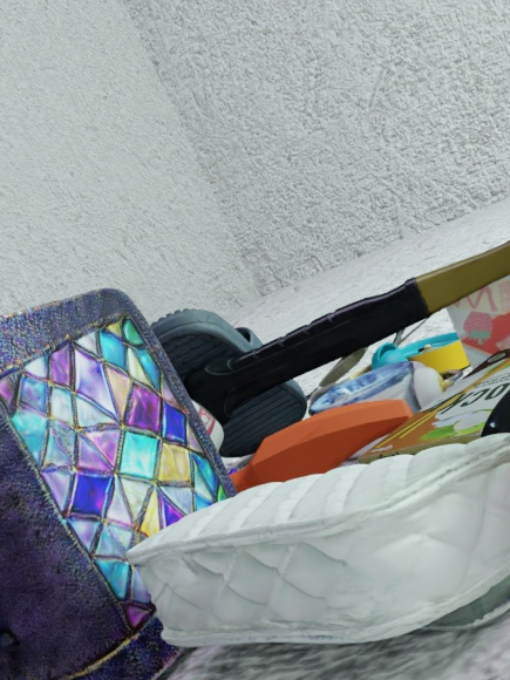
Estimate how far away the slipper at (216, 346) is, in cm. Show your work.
Opposite edges: (174, 311), (253, 453)
Actual size parallel to the image plane ≈ 13.9 cm
Apparent size = √((253 − 174)² + (453 − 311)²) = 162 px
Focal length ≈ 1080 px
Distance from the camera = focal length × actual size ÷ apparent size = 1080 × 13.9 ÷ 162 = 92.7 cm
